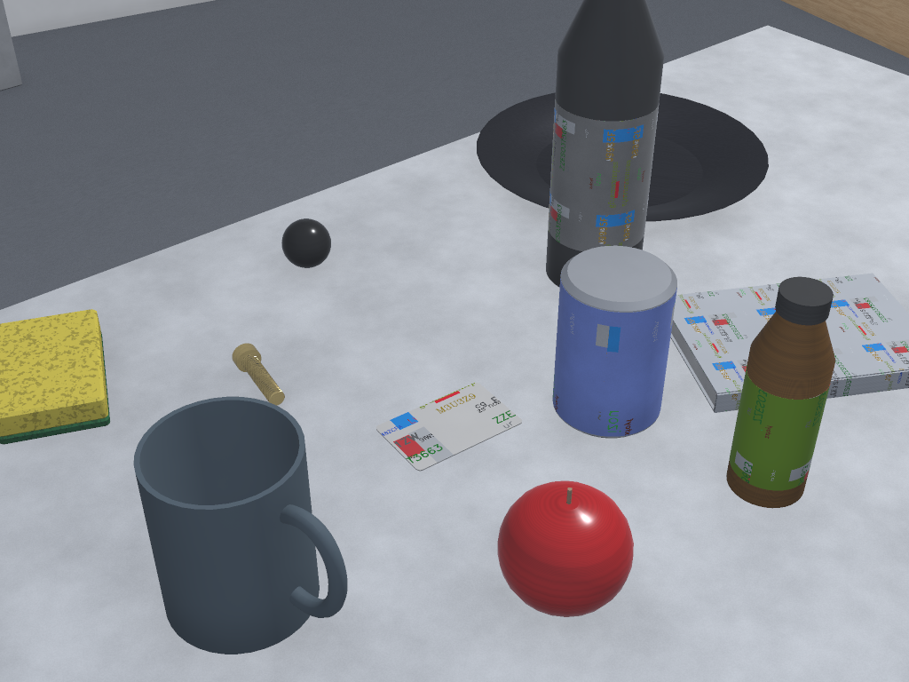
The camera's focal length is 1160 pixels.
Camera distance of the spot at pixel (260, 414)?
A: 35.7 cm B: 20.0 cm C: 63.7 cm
C
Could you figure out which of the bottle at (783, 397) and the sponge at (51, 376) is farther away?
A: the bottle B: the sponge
B
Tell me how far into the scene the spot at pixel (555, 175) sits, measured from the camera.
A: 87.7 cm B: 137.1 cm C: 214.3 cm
A
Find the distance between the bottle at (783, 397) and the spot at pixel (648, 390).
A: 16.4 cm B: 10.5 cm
B
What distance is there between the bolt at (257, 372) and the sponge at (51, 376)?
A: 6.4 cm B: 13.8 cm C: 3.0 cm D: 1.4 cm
B
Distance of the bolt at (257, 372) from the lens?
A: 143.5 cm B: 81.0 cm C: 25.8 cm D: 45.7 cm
B
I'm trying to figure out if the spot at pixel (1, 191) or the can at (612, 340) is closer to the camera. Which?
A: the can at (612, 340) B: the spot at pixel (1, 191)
A
